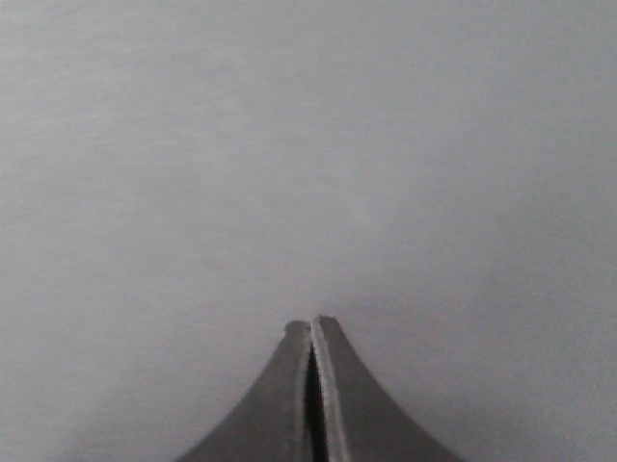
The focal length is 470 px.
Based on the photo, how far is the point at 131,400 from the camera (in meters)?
0.11

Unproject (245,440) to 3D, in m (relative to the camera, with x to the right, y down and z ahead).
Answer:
(-0.008, 0.031, 0.066)

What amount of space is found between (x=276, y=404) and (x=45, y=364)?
0.210 ft

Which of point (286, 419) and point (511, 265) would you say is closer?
point (286, 419)

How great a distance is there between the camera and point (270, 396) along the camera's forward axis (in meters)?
0.08

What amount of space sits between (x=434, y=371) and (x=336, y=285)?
0.102 ft

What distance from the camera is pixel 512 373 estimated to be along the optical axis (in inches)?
4.64

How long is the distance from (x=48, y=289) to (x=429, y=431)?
9.6cm

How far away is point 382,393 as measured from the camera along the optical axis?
8.0 centimetres

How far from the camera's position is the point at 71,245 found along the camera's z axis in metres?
0.12

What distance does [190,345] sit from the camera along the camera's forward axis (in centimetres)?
11.2

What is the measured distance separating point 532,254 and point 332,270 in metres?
0.05

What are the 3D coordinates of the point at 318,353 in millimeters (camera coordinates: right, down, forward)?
(3, 26, 94)

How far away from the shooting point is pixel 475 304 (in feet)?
0.40

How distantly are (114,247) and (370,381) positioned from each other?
0.229 feet

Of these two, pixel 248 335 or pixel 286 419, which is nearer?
pixel 286 419

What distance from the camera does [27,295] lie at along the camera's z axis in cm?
11.2

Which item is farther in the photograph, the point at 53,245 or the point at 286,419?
the point at 53,245

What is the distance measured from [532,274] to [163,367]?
0.313 feet

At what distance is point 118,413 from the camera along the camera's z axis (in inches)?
4.28

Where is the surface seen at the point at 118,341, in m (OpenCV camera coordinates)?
(-0.044, 0.028, 0.111)
